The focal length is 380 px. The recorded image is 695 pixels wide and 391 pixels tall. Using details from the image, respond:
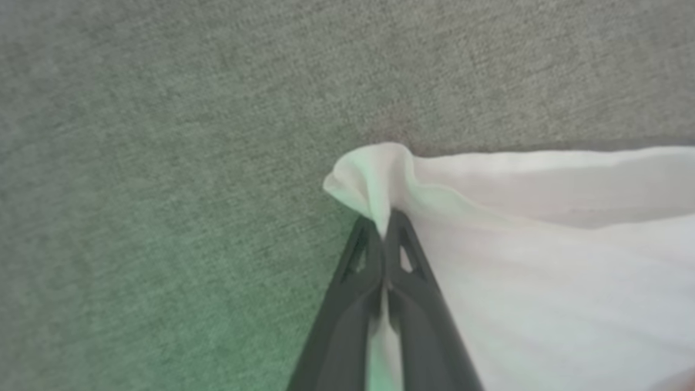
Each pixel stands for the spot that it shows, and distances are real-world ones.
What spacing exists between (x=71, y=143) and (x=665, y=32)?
0.15 metres

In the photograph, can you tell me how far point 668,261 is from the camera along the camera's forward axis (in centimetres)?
9.2

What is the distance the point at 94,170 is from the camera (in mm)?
92

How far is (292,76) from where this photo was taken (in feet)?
0.28

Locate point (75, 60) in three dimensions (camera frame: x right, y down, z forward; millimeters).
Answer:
(-61, -30, 87)

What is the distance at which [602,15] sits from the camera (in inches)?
3.20

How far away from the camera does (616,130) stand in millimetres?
87

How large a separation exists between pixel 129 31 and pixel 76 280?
0.06m

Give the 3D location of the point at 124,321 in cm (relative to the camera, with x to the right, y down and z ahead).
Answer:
(-5.5, 3.1, 10.1)

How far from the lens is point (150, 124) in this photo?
9.0 cm

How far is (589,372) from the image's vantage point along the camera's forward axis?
0.327ft

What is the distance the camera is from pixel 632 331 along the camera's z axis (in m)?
0.10

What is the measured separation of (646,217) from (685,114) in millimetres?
29

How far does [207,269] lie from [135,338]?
0.03m

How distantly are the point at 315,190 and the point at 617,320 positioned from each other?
8.7 cm

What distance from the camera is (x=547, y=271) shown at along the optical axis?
9.3cm

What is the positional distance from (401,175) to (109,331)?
0.08 m

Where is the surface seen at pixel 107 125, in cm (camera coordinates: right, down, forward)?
(-5.5, -1.6, 9.0)
